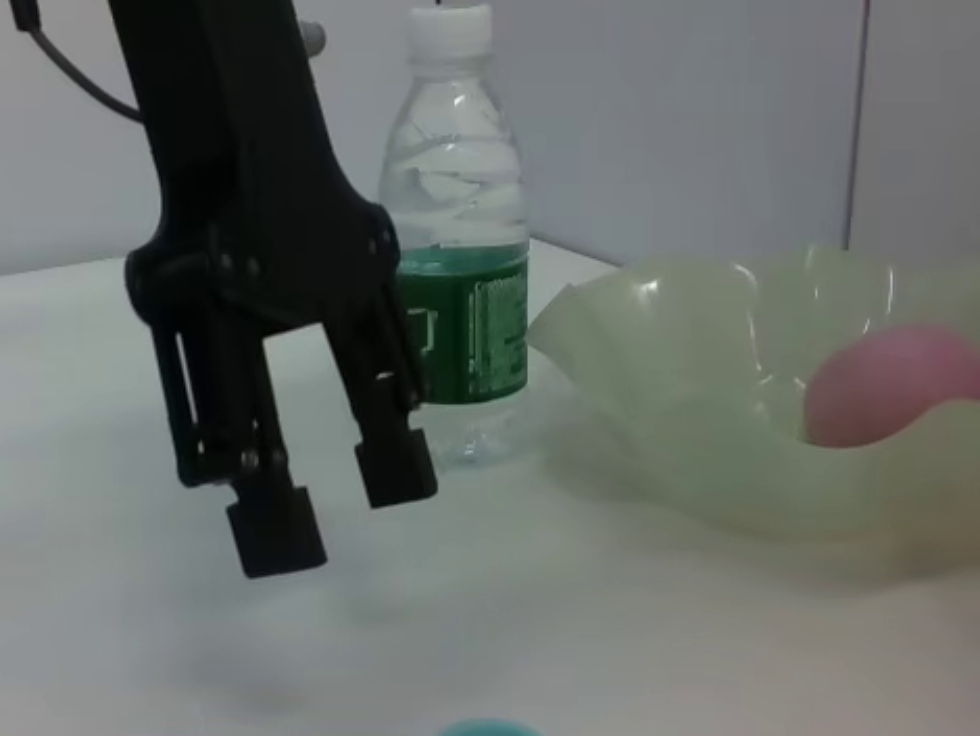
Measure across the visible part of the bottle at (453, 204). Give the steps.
Real span ≈ 17.9 cm
Edges: (431, 9), (482, 463)
Span in pixels = √((482 − 431)² + (463 − 9)²) = 457 px
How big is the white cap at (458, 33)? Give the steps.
Real span ≈ 3.0 cm
Edges: (412, 35), (493, 32)
Span in pixels = √((493 − 412)² + (35 − 32)²) = 81 px
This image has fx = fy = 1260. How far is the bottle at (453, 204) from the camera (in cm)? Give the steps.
Depth = focal length × real span / span in pixels = 1260 × 17.9 / 457 = 49.4 cm
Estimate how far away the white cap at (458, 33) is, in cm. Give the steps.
Depth = focal length × real span / span in pixels = 1260 × 3.0 / 81 = 46.7 cm
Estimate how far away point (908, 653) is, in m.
0.377
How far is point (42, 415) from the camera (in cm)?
59.8
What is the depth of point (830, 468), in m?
0.401
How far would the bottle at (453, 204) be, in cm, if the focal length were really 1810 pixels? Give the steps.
Depth = focal length × real span / span in pixels = 1810 × 17.9 / 457 = 70.9 cm
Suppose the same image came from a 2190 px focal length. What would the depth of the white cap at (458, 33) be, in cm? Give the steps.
Depth = focal length × real span / span in pixels = 2190 × 3.0 / 81 = 81.1 cm
